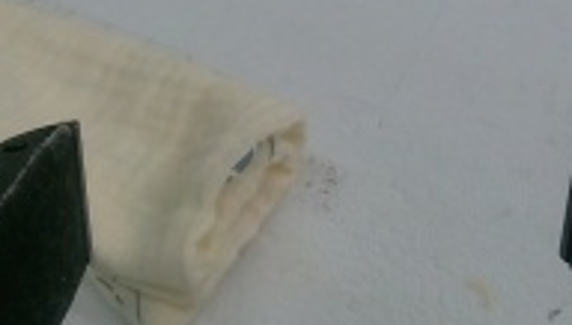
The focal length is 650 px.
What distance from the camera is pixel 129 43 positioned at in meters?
0.218

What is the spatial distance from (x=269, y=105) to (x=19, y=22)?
0.104m

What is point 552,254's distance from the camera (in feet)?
0.658

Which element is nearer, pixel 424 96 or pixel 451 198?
pixel 451 198

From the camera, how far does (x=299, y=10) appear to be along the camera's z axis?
0.277m

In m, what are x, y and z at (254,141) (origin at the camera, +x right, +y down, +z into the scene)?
(-0.009, -0.006, 0.172)

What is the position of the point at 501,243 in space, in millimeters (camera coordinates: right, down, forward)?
(66, 24, 202)

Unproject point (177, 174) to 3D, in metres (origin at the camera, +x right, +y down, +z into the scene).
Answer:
(-0.030, 0.003, 0.180)

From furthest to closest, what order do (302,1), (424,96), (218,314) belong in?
(302,1) → (424,96) → (218,314)

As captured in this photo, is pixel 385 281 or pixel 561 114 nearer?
pixel 385 281

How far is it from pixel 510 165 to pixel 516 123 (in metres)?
0.023

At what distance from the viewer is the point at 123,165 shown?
191mm

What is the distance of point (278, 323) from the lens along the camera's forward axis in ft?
0.578

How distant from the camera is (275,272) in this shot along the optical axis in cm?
18.7

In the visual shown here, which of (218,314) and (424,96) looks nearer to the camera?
(218,314)

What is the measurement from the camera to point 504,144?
0.231 m

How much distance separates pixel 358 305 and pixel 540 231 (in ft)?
0.218

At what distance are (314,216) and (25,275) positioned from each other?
131mm

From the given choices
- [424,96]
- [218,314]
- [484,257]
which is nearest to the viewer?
[218,314]

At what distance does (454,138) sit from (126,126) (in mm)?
113

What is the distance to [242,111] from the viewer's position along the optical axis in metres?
0.181

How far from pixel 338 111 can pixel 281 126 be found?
59mm

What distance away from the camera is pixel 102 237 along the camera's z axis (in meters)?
0.174
